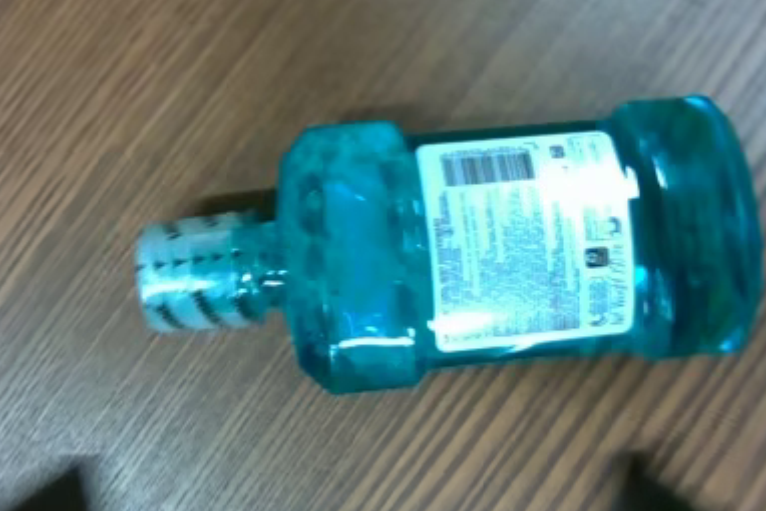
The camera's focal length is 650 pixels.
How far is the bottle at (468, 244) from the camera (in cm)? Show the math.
Actual size ≈ 16.5 cm
Endpoints: (139, 280), (757, 214)
Apparent size = √((757 - 139)² + (280 - 214)²) = 622 px
Distance from the camera = focal length · actual size / apparent size = 650 · 16.5 / 622 = 17.2 cm
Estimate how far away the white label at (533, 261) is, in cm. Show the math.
Actual size ≈ 5.6 cm
Endpoints: (523, 136), (541, 342)
Apparent size = √((541 - 523)² + (342 - 136)²) = 207 px
Distance from the camera = focal length · actual size / apparent size = 650 · 5.6 / 207 = 17.6 cm
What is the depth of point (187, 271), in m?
0.17
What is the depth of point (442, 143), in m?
0.18
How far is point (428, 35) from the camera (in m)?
0.21
